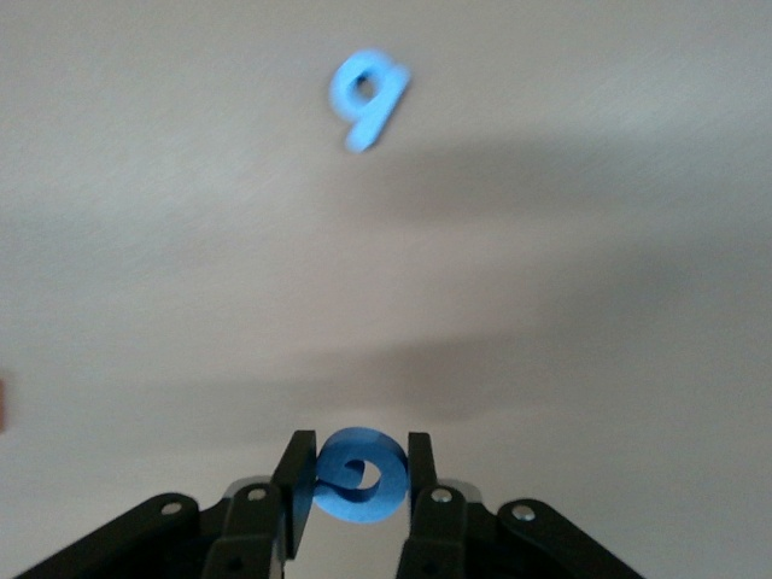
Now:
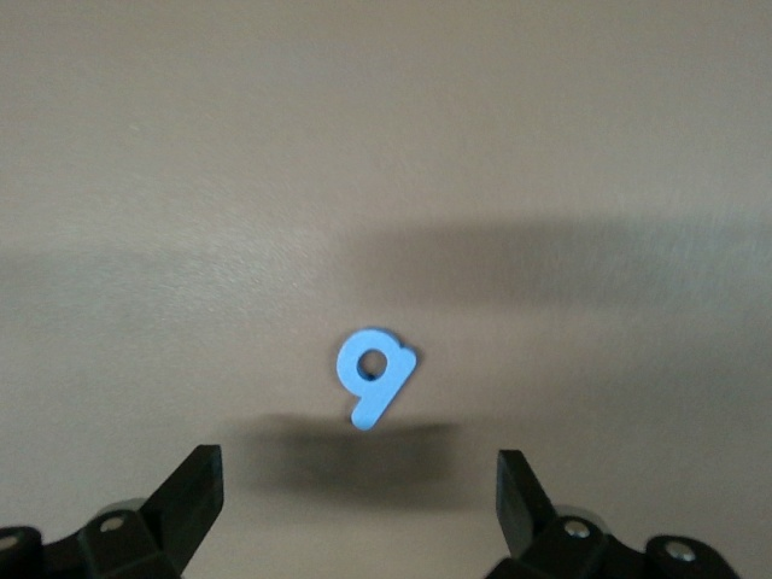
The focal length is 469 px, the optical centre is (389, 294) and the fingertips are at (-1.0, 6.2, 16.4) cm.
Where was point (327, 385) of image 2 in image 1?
[324, 117]
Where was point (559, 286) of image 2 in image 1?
out of view
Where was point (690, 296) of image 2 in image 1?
out of view
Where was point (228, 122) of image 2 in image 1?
out of view
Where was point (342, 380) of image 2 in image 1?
[336, 110]
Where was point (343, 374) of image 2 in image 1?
[337, 103]
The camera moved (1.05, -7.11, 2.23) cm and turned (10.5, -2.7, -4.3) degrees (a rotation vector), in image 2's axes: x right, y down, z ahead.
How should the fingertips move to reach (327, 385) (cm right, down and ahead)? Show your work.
Same point in image 1: (324, 117)
Lens distortion: small
Without the rotation = (324, 117) rotated by (-10.5, 2.7, 4.3) degrees = (359, 207)
Parallax in y = 207 - 385 = -178 px
Pixels from centre = 207 - 294 = -87 px
Depth = (focal length * move down - pixels from centre * move ahead) / parallax = (469 * (-7.11) - (-87) * 2.23) / (-178) = (-3334.59 - (-194.01)) / (-178) = -3140.58 / (-178) = 17.6 cm
Right of the camera = (x - centre x) * depth / focal length = (327 - 389) * 17.6 / 469 = -2.3 cm
Down from the camera = (y - centre y) * depth / focal length = (385 - 294) * 17.6 / 469 = 3.4 cm
Offset = (right, down, depth) - fingertips = (-2.3, 3.4, 17.6) - (-1.0, 6.2, 16.4) = (-1.3, -2.8, 1.2) cm
Between the fingers? no
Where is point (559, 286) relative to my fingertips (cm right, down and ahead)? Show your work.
Same point in image 1: out of view, so can't triangulate
Depth ~ 16.8 cm
Right of the camera = (x - centre x) * depth / focal length = (559 - 389) * 16.8 / 469 = 6.1 cm
Down from the camera = (y - centre y) * depth / focal length = (286 - 294) * 16.8 / 469 = -0.3 cm
Offset = (right, down, depth) - fingertips = (6.1, -0.3, 16.8) - (-1.0, 6.2, 16.4) = (7.1, -6.5, 0.4) cm
Between the fingers? no
